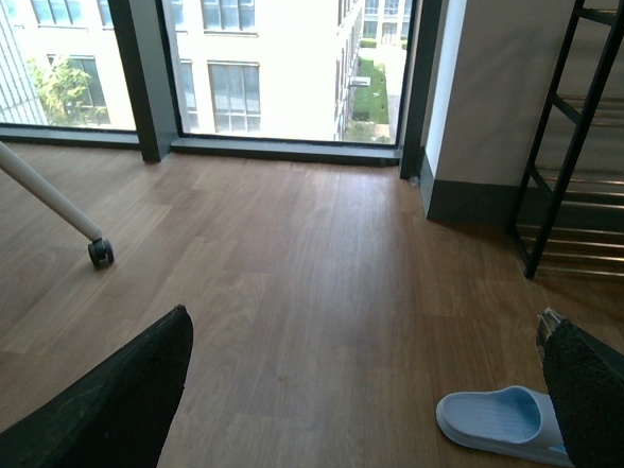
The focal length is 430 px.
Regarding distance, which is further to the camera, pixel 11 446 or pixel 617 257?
pixel 617 257

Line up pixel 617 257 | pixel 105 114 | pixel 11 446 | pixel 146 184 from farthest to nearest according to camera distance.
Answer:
pixel 105 114 → pixel 146 184 → pixel 617 257 → pixel 11 446

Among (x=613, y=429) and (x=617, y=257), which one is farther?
(x=617, y=257)

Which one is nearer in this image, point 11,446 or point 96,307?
point 11,446

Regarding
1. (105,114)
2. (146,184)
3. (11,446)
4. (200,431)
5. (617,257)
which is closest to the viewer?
(11,446)

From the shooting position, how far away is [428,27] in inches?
43.30

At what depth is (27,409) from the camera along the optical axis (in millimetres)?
630

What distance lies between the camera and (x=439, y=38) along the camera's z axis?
43.49 inches

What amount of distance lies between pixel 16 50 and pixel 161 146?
0.715 m

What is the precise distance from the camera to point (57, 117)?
5.646 feet

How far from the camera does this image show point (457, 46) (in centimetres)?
87.1

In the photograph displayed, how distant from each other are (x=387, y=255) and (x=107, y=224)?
70.6 centimetres

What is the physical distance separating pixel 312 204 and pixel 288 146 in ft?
1.461

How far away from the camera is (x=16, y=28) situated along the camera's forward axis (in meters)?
1.563

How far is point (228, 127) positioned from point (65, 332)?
1.064 metres

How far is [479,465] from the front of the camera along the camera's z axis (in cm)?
55.5

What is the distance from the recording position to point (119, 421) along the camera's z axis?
0.234 feet

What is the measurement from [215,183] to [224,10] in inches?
24.22

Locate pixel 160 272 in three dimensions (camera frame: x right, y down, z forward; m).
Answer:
(-0.320, 0.081, 0.904)

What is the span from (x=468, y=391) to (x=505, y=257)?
396 mm

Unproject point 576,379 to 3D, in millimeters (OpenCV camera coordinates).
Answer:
(52, 29, 82)

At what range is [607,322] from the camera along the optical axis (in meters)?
0.766

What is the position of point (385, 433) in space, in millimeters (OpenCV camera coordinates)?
(104, 281, 592)
